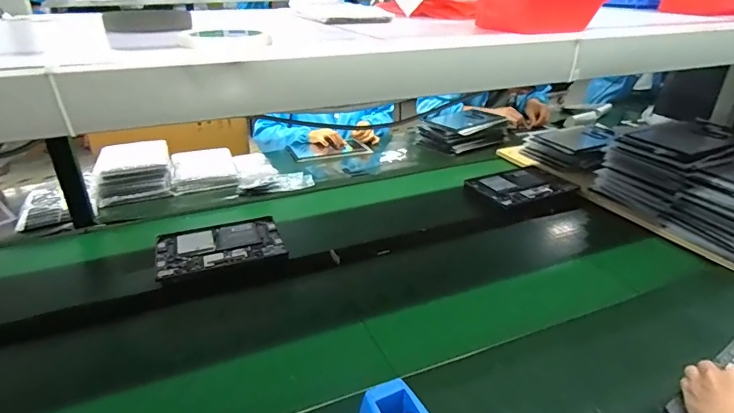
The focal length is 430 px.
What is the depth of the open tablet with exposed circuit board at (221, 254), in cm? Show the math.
Endpoints: (154, 262), (281, 237)
Actual size ≈ 26.9 cm
Size in the image = √((281 - 154)² + (262 - 237)²) = 129 px
Distance = focal length · actual size / size in the image = 430 · 26.9 / 129 = 89.7 cm
